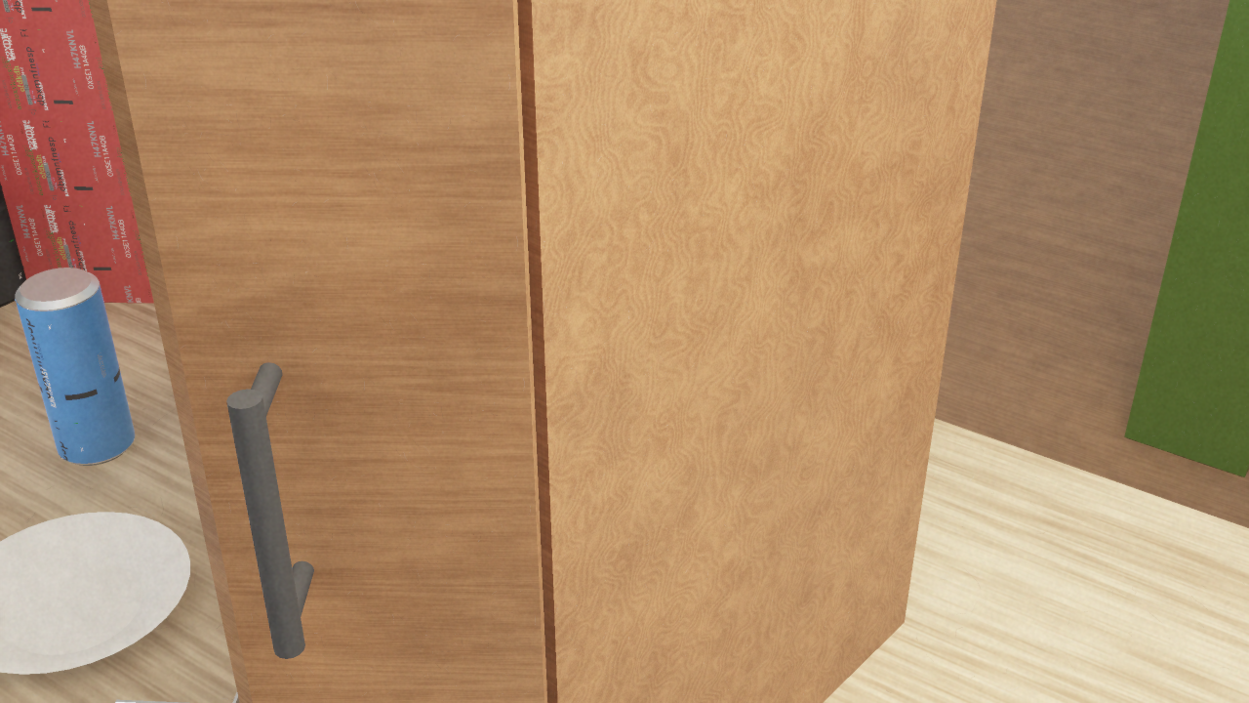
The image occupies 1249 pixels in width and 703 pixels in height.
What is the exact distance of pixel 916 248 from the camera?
66.2cm

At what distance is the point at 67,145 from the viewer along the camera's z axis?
1.082 m

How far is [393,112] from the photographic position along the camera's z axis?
0.411m

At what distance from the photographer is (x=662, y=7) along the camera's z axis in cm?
45.1

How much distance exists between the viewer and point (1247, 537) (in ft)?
2.973

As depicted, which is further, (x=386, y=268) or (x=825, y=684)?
(x=825, y=684)

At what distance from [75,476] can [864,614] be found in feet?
1.805

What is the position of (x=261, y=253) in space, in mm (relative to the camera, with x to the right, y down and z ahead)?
(-115, -31, 437)

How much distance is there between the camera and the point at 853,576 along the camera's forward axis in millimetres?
752

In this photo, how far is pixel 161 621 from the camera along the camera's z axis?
0.812 metres

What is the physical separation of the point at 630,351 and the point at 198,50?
0.188m

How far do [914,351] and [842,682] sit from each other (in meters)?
0.214

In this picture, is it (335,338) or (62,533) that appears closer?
(335,338)

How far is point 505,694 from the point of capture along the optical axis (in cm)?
54.3

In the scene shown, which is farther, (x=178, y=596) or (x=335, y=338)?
(x=178, y=596)

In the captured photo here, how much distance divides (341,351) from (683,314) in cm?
13.7

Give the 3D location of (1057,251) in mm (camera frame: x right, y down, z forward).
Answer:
(945, -218, 3018)
